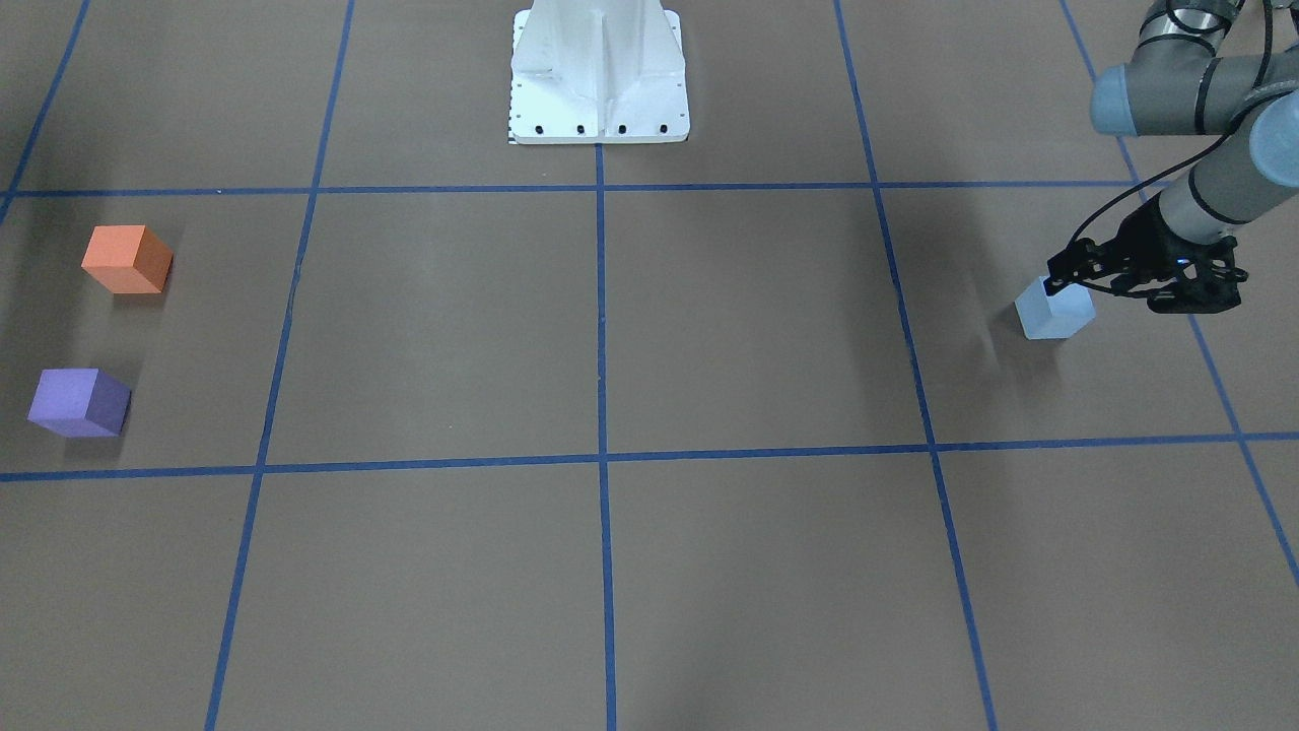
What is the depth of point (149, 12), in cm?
109.0
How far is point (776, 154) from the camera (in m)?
1.039
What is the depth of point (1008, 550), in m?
0.811
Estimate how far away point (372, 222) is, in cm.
96.1
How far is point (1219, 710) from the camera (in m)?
0.754
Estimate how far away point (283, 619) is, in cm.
74.9
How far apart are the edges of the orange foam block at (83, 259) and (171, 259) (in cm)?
8.7
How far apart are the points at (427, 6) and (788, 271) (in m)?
0.727
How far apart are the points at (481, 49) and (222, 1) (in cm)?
42.3
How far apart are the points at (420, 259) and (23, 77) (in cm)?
67.2
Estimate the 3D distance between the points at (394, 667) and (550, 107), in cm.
77.1
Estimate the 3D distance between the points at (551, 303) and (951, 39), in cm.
80.8
